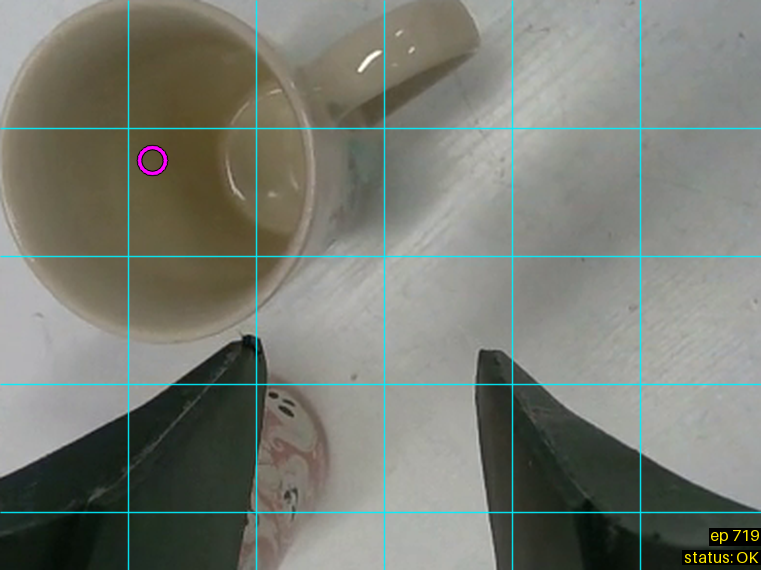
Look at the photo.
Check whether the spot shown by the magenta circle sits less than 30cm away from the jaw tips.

yep

